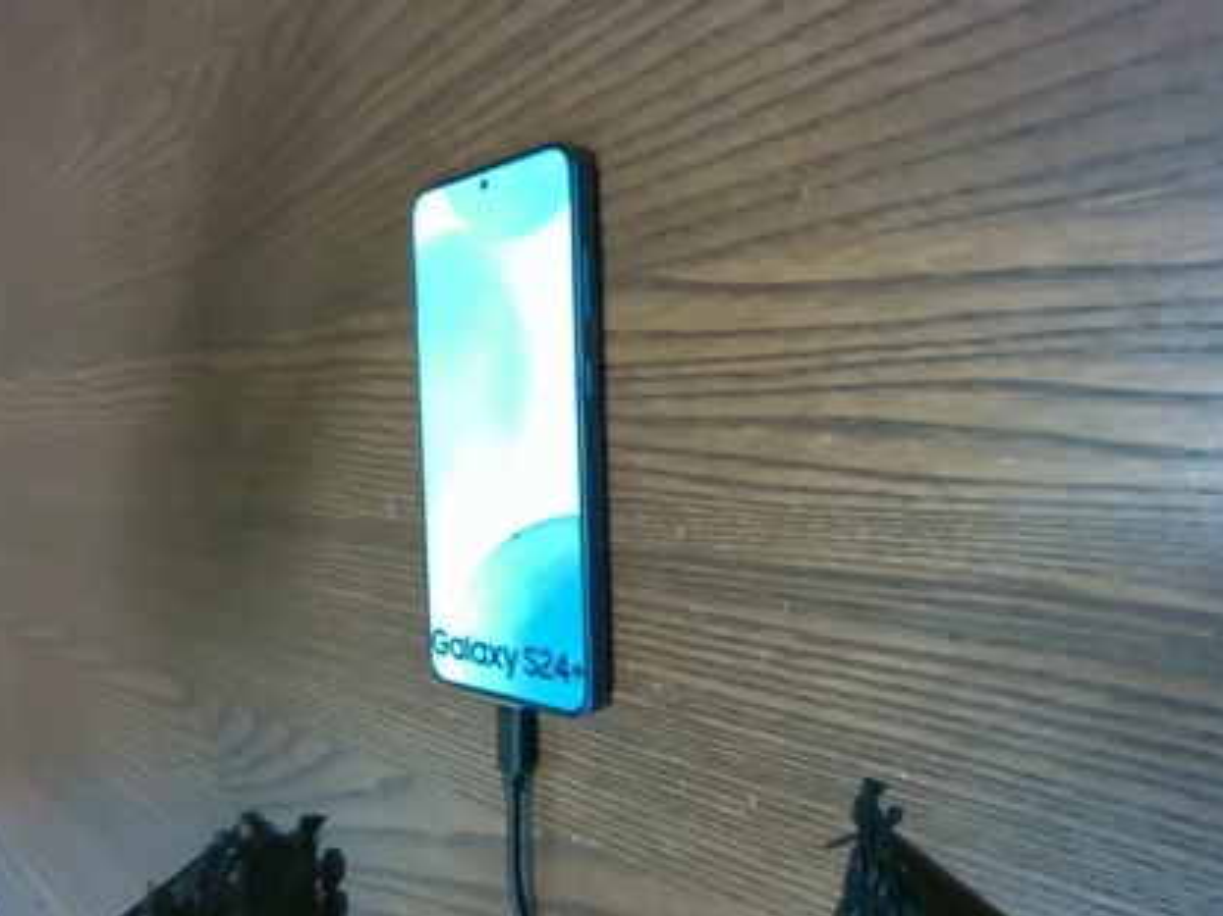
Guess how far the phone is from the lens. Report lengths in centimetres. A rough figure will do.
Looking through the camera, the phone is about 27 centimeters away.
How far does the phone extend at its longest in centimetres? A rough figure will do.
The span of the phone along its longest direction is 16 centimeters.
